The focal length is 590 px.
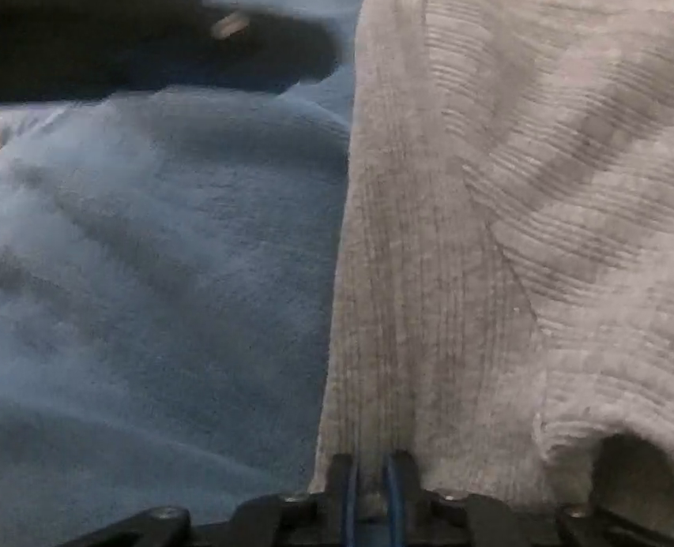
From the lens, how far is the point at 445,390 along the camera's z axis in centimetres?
12.3

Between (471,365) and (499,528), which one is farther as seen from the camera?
(471,365)

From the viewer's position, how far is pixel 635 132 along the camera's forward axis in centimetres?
12.7

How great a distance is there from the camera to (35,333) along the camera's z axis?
178 mm

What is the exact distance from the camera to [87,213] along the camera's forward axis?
0.193 meters

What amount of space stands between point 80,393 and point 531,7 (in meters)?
0.175

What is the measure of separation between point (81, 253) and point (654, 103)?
0.175 m

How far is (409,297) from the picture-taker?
13.3 cm

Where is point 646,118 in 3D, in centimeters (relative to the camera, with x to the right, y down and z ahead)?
(7.5, -4.0, 12.7)

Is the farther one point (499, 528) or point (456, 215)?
point (456, 215)

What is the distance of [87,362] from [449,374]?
0.329 ft

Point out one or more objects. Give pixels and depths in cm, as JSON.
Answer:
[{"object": "grey knit sweater", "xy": [670, 189], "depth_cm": 11.5}]

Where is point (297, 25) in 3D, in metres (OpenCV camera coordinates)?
(-0.011, -0.066, 0.145)

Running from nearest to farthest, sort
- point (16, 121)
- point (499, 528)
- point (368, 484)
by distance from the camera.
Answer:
point (499, 528)
point (368, 484)
point (16, 121)

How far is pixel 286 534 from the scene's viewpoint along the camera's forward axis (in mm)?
86

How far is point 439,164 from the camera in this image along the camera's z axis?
0.143 meters

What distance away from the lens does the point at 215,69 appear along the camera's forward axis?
134mm

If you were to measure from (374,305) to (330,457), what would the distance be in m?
0.036
